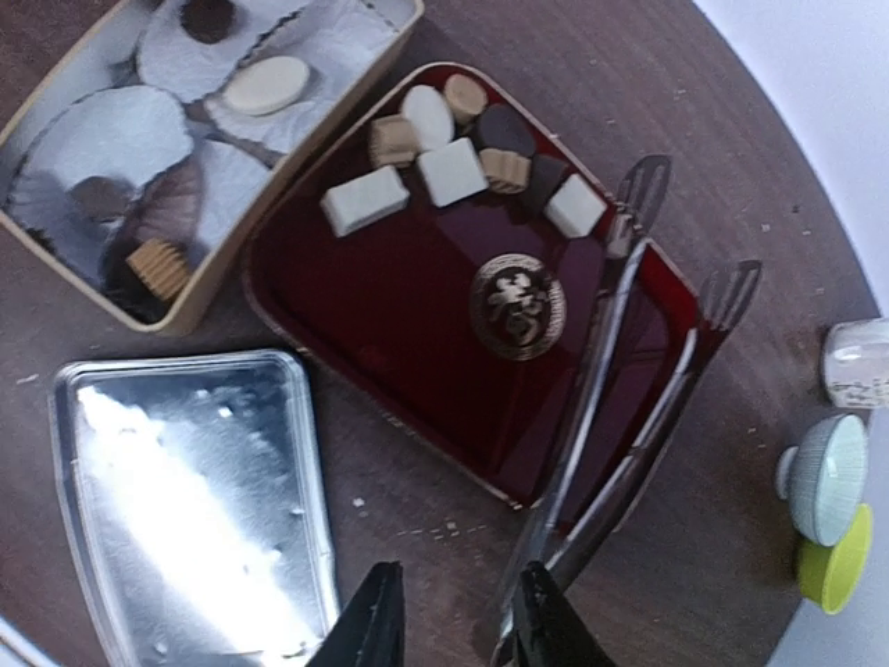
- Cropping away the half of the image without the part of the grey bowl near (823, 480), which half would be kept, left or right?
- right
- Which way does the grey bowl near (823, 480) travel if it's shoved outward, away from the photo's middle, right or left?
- right
